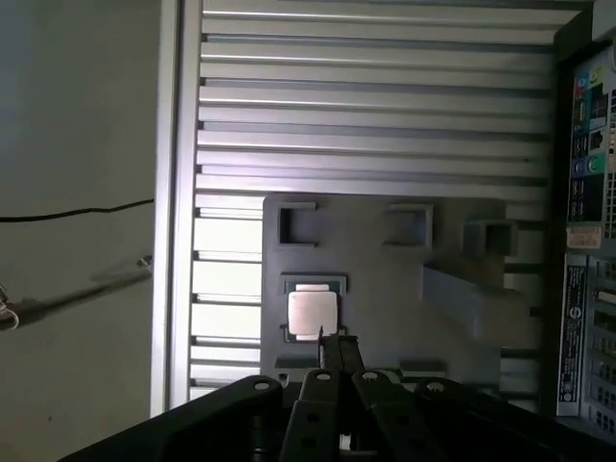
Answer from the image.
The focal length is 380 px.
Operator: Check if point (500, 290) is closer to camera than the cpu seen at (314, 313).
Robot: Yes.
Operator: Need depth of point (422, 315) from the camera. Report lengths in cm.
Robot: 34.1 centimeters.
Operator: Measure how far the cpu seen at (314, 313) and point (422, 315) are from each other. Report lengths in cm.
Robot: 9.8 centimeters.
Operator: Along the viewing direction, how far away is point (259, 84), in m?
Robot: 0.345 meters.
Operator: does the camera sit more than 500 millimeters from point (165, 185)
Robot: No.
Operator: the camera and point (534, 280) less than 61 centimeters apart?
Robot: Yes.
